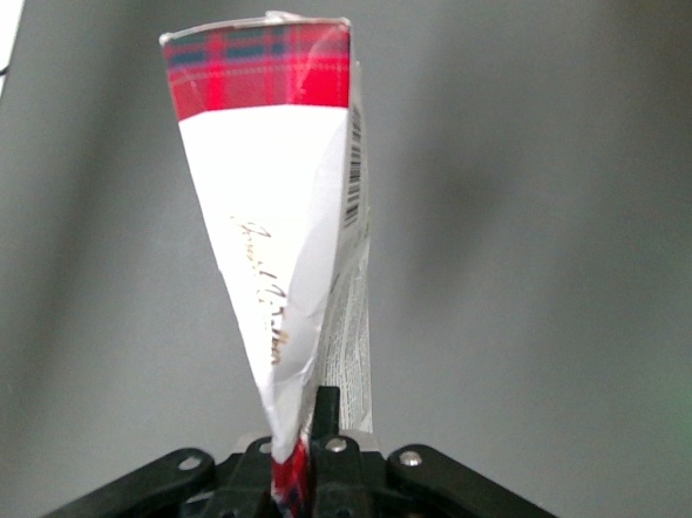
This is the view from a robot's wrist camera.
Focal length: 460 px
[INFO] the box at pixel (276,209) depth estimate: 9.9 centimetres.
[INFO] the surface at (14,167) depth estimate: 51.3 centimetres.
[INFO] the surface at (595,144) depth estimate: 52.4 centimetres.
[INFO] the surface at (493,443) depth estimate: 58.8 centimetres.
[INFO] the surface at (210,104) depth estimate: 9.8 centimetres.
